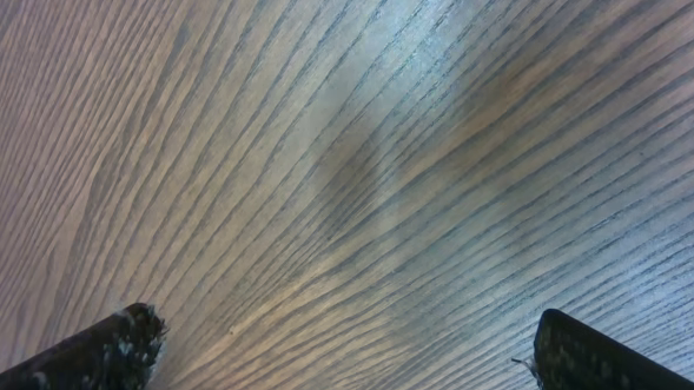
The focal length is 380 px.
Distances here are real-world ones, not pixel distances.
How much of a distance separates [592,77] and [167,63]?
18.0cm

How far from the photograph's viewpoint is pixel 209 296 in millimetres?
227

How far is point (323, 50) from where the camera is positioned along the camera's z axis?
0.16m

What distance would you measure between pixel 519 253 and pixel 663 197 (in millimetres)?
55

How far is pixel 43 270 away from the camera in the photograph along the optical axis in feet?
0.88

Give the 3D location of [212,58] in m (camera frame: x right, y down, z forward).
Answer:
(-0.061, -0.062, 0.173)

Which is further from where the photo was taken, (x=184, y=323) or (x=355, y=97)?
(x=184, y=323)

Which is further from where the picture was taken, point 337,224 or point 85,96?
point 85,96

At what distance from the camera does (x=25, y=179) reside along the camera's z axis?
0.24 meters

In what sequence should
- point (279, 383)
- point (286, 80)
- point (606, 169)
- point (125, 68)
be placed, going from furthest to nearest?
point (279, 383) > point (125, 68) > point (286, 80) > point (606, 169)

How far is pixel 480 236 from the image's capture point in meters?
0.16

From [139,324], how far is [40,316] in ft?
0.92

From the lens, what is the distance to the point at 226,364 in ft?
0.80

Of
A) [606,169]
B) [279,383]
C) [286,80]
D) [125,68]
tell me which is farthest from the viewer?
[279,383]

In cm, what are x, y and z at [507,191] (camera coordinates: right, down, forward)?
(6.5, -0.1, 15.4)

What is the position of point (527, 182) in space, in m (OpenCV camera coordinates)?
(0.072, -0.005, 0.150)

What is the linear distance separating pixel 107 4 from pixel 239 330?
0.18 metres

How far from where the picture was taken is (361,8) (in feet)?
0.48

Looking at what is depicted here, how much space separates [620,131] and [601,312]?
0.253 ft

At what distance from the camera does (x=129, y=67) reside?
0.19m

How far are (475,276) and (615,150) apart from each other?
0.245 ft

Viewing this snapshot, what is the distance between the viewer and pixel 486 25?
0.14 metres

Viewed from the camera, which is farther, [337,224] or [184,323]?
[184,323]
